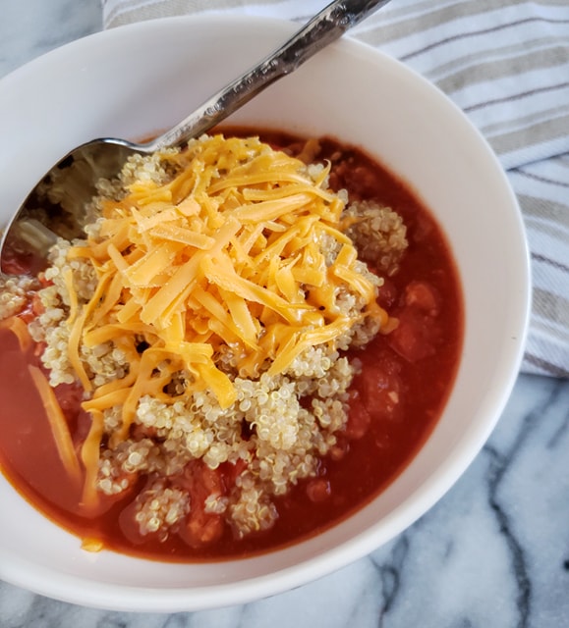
Q: I'm wondering how far the spot at x=251, y=398 is from the shredded cheddar cheese near x=213, y=277.
A: Around 3.6 centimetres.
Q: So how far is the spot at x=258, y=211 from the spot at x=425, y=357?
A: Around 6.5 centimetres.
Q: In this picture, how far from the camera is the shredded cheddar cheese?
A: Around 29.5 centimetres.
Q: I'm checking: the spot at x=258, y=211 further than 60 centimetres from the camera? Answer yes or no.
A: No.
Q: What's the range from the camera to the spot at x=251, y=398?
A: Around 30.1 centimetres.
